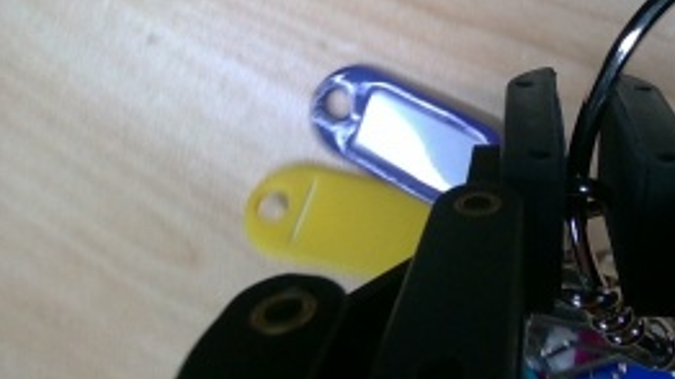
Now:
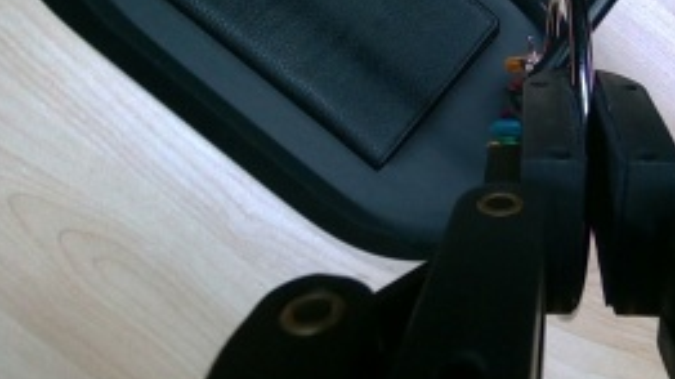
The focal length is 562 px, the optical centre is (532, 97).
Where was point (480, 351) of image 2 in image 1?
on the gripper
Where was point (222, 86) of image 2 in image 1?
out of view
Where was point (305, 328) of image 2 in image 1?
on the gripper
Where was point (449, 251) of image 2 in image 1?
on the gripper
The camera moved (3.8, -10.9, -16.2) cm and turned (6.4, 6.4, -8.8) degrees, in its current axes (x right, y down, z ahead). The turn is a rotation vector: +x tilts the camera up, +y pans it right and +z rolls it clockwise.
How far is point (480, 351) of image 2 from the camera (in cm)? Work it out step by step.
Match in image 1: it moves with the camera, so can't triangulate
Depth ≈ 5.0 cm
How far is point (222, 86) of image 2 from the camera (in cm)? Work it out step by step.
Match in image 1: out of view, so can't triangulate
Depth ≈ 27.9 cm
